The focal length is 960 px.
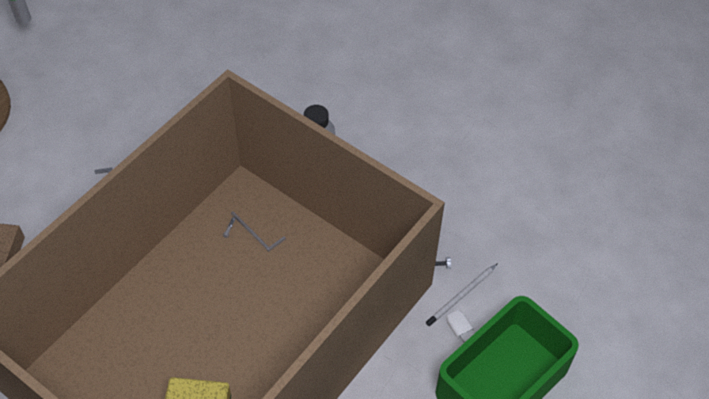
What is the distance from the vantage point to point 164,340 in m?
1.084

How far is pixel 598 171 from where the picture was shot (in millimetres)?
1231

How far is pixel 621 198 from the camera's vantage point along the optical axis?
120.7 centimetres

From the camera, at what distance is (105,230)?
1047mm

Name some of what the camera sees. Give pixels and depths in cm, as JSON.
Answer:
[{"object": "hex key", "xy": [255, 235], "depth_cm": 116.0}, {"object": "pen", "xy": [460, 295], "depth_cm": 111.6}, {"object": "bin", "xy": [509, 356], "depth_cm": 107.8}, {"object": "plug", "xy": [460, 325], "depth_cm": 109.0}]

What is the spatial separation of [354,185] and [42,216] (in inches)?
15.77

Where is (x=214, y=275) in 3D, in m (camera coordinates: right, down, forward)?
(-0.165, 0.089, 1.133)

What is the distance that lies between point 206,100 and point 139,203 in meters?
0.138

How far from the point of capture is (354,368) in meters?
1.042

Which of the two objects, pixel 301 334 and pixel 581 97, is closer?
pixel 301 334

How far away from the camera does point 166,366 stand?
41.97 inches

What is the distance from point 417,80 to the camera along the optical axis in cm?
131.6

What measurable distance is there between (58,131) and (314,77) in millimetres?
347

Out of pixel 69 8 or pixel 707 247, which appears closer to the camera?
pixel 707 247

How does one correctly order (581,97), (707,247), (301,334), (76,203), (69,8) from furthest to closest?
1. (69,8)
2. (581,97)
3. (707,247)
4. (301,334)
5. (76,203)

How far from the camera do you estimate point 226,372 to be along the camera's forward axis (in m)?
1.063

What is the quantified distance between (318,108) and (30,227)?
1.247 ft

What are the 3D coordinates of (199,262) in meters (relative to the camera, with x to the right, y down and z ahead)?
(-0.184, 0.075, 1.143)
